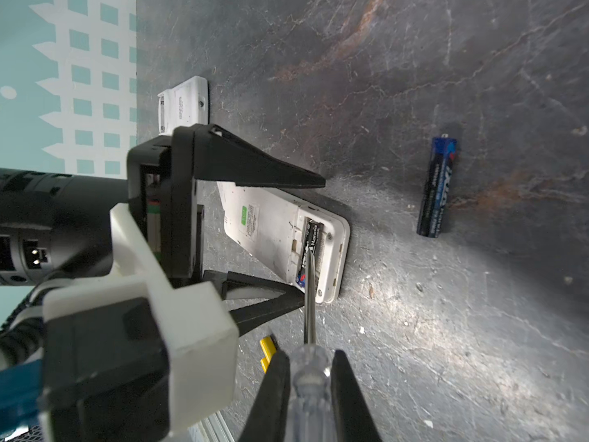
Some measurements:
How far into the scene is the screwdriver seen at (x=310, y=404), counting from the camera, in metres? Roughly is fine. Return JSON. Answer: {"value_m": 0.07}
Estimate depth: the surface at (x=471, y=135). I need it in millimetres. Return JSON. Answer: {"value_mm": 114}
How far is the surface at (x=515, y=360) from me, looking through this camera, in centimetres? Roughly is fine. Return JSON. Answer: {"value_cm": 11}
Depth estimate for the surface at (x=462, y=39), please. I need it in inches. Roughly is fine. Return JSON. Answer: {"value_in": 4}
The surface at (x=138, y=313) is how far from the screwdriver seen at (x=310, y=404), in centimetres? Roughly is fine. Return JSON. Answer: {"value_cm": 5}
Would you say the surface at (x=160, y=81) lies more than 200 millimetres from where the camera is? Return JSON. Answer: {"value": true}
